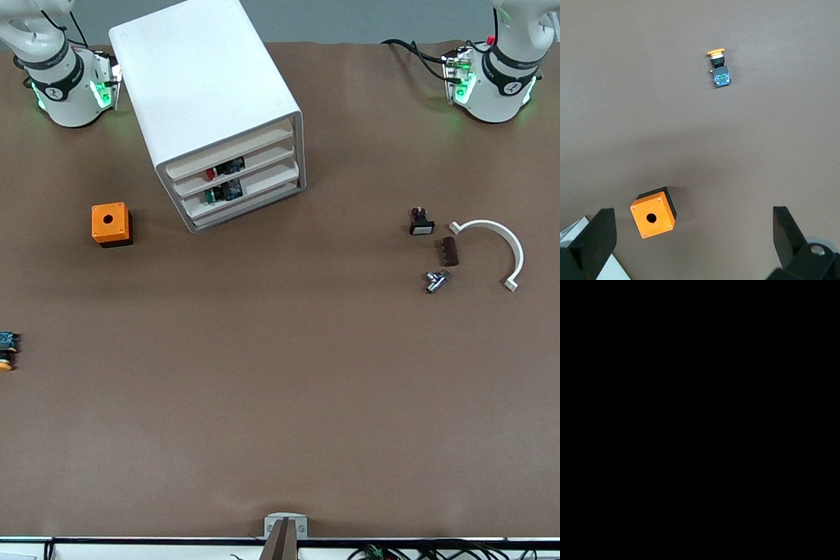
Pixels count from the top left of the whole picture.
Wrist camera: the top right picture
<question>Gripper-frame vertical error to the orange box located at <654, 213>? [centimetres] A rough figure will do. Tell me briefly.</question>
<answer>Moving 19 centimetres down aligns it.</answer>
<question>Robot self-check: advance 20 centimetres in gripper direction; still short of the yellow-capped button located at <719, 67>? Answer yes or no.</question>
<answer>yes</answer>
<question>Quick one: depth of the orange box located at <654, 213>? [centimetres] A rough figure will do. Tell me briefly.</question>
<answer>Roughly 57 centimetres.</answer>
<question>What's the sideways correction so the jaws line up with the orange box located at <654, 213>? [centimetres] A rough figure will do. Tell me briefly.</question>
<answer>11 centimetres to the left, roughly.</answer>
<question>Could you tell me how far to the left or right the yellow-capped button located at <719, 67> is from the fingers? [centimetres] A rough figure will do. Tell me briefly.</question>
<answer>3 centimetres to the right, more or less.</answer>
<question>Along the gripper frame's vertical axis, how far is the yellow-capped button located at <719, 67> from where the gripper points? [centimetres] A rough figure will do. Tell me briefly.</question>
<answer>Moving 11 centimetres up aligns it.</answer>
